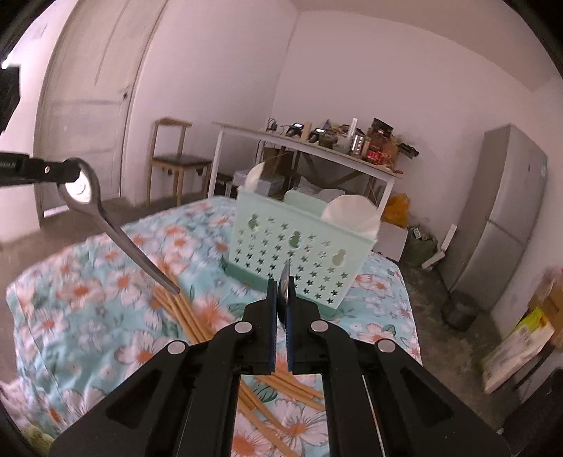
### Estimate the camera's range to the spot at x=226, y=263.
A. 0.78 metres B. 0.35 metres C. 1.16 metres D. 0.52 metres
B

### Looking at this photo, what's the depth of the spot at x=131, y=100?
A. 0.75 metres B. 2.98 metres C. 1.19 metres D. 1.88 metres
C

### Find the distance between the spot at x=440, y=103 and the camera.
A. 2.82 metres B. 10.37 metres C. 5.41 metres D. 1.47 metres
D

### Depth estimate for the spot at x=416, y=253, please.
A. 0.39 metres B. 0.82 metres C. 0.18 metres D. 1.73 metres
D

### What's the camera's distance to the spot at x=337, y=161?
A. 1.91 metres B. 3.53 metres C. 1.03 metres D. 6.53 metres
C

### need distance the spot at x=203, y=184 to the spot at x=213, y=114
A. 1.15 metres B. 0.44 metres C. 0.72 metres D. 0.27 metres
C

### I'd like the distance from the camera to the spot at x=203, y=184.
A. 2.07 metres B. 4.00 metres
A

